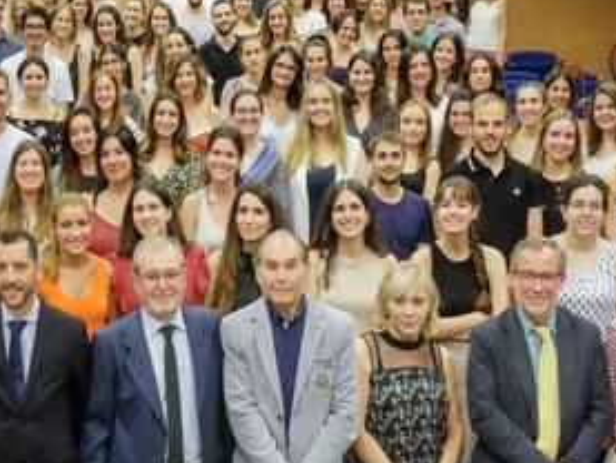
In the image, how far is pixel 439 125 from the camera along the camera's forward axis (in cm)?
704

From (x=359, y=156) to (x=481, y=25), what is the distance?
5251 mm

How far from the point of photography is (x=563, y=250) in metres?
4.92

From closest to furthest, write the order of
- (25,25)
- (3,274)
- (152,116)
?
1. (3,274)
2. (152,116)
3. (25,25)

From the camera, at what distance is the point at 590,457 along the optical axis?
4084 millimetres

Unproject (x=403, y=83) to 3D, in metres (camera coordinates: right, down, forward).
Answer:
(0.57, -0.92, 7.24)

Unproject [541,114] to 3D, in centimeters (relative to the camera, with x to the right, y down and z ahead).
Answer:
(128, -67, 675)

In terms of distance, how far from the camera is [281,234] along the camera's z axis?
3.85 m

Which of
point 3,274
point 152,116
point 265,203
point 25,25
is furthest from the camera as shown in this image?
point 25,25

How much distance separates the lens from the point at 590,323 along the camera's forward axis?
13.5ft

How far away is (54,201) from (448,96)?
2982 millimetres

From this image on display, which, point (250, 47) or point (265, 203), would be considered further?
point (250, 47)

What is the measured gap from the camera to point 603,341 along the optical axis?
4273 mm

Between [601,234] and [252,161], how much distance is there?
1.68m

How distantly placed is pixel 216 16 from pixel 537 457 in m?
5.25

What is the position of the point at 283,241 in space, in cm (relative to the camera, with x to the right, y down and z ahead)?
(-9, 3, 382)

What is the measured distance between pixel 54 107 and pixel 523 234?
106 inches

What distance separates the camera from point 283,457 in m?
3.86

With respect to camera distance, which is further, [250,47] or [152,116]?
[250,47]

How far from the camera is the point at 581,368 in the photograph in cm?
409

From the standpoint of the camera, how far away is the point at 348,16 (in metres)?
8.60

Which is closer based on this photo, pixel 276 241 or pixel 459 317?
pixel 276 241

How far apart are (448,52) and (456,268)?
126 inches
